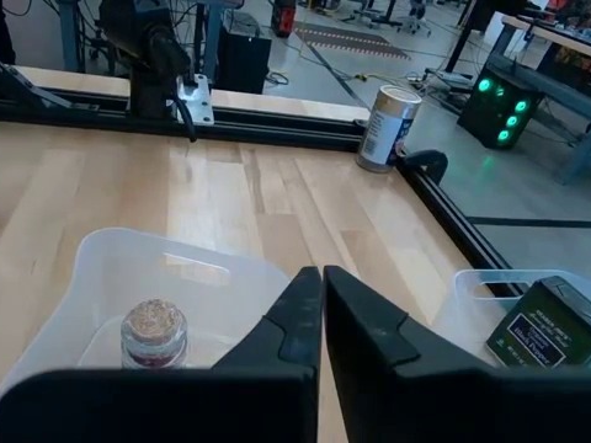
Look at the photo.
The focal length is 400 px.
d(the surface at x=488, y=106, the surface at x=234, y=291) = 351.3 cm
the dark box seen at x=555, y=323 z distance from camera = 30.9 cm
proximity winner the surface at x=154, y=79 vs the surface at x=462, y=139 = the surface at x=154, y=79
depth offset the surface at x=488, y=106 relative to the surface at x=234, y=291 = 296.2 cm
